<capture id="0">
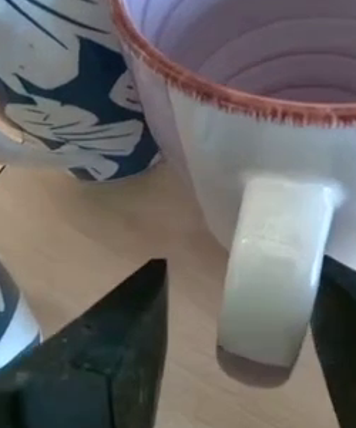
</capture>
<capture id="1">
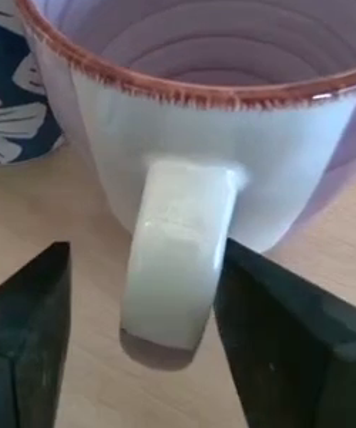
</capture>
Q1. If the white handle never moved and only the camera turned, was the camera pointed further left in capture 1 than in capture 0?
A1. no

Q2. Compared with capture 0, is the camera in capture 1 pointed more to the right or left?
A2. right

